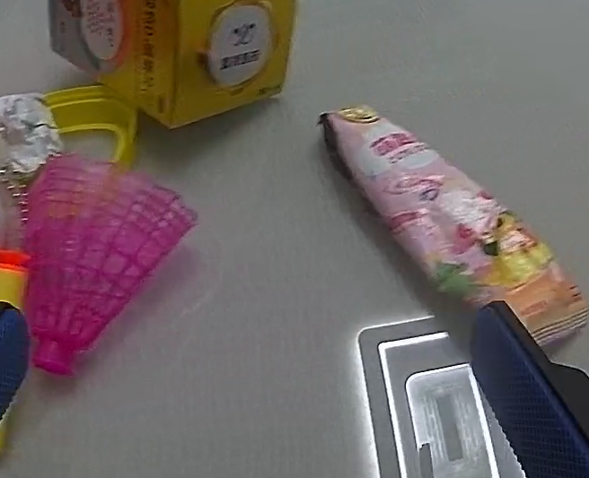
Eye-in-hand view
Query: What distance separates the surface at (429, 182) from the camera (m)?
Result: 0.177
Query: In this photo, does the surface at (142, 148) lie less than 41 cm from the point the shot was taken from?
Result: yes
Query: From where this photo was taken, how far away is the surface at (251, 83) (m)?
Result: 0.221
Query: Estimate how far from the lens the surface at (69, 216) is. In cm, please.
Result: 16.4
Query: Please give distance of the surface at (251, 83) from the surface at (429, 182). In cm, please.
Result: 8.9
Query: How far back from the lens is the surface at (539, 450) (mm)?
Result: 85
